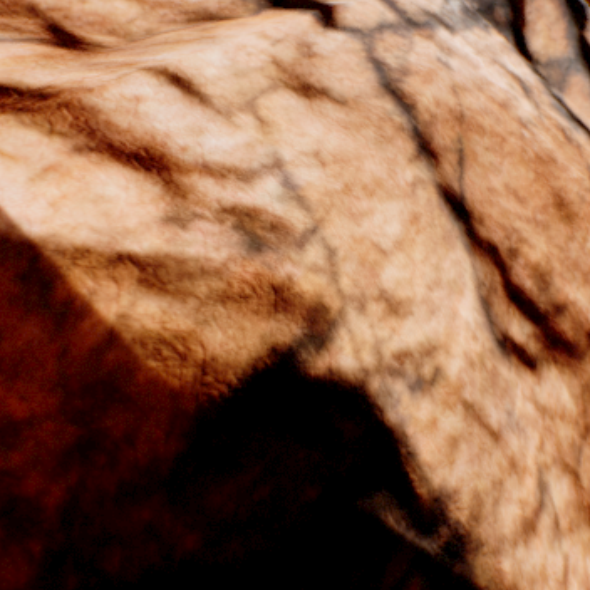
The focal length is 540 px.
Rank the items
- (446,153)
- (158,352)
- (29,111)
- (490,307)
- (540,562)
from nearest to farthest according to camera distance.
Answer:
1. (158,352)
2. (29,111)
3. (540,562)
4. (490,307)
5. (446,153)

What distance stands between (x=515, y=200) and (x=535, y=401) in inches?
56.4

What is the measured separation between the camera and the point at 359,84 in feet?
10.9

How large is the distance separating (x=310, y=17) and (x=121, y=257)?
2431 millimetres

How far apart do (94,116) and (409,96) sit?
2.10 meters

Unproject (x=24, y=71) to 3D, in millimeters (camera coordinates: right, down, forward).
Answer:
(-1406, -1173, 2692)

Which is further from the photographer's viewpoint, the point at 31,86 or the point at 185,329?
the point at 31,86

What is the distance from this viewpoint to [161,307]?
204 centimetres

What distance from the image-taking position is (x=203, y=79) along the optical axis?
277 centimetres

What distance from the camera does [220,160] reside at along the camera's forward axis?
99.5 inches

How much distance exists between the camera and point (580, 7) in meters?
5.55

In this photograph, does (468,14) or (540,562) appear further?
(468,14)

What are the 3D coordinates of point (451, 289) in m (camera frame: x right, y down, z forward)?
(0.90, -0.05, 3.08)

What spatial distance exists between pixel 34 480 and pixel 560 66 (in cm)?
574

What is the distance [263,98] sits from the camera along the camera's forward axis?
2.89 meters

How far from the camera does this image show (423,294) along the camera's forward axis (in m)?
2.91

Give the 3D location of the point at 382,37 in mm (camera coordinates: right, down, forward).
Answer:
(663, -1935, 3768)

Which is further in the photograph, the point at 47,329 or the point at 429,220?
the point at 429,220

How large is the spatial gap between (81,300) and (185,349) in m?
0.41

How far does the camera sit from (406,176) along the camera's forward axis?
10.3 ft

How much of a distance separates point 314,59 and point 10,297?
2.30 metres

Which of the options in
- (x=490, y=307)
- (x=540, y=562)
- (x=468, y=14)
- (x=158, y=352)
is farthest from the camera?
(x=468, y=14)

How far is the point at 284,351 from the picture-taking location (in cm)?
225
